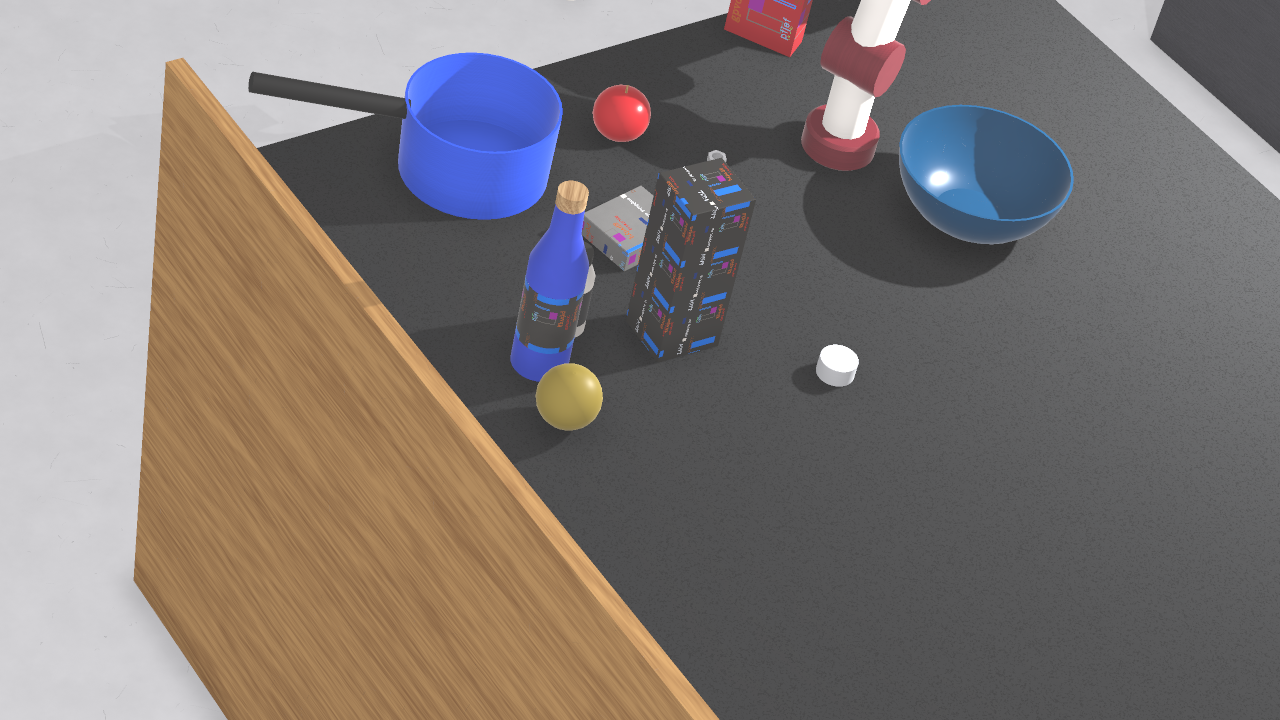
Estimate the distance that separates the bowl at pixel <983, 173> and point <475, 636>. I need it in feet.
approximately 2.9 feet
Say how far the pot at pixel <462, 117> is from the cylinder at pixel <837, 365>. I need it in feet.
approximately 1.7 feet
I'd like the distance from the camera to the pot at pixel <462, 117>. I need it in feet.
approximately 10.0 feet
How far into the scene is the cylinder at pixel <837, 365>, counting from the camera (feet)?
approximately 9.3 feet
